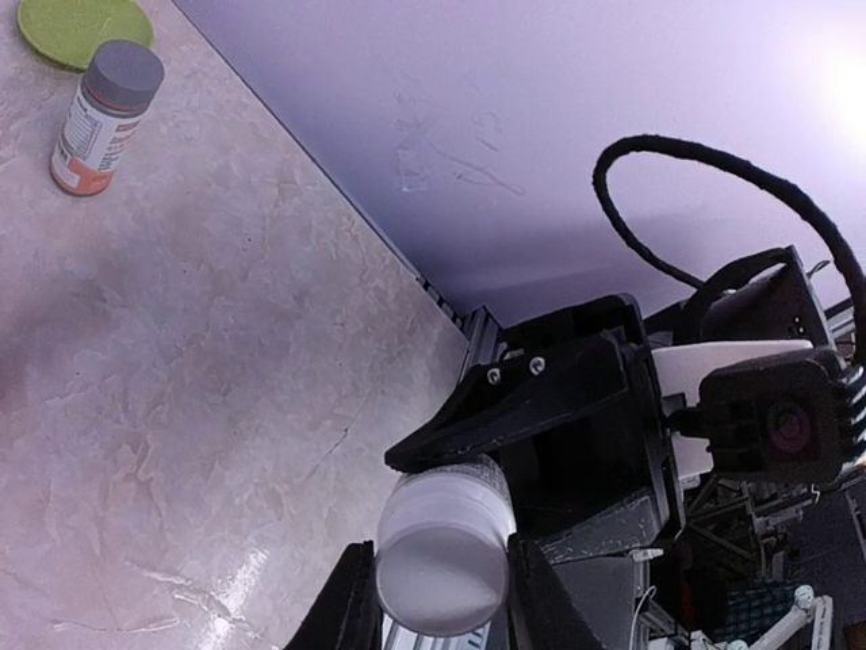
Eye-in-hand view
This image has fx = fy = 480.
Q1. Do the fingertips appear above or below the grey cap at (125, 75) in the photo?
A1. In the photo, the fingertips are below the grey cap at (125, 75).

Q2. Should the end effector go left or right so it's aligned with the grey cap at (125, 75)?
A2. The grey cap at (125, 75)? left.

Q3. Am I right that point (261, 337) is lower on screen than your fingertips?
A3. No.

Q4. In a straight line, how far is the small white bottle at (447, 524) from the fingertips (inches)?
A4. Distance is 0.6 inches.

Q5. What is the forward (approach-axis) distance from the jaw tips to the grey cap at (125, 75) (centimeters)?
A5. Looks like 20.1 centimeters.

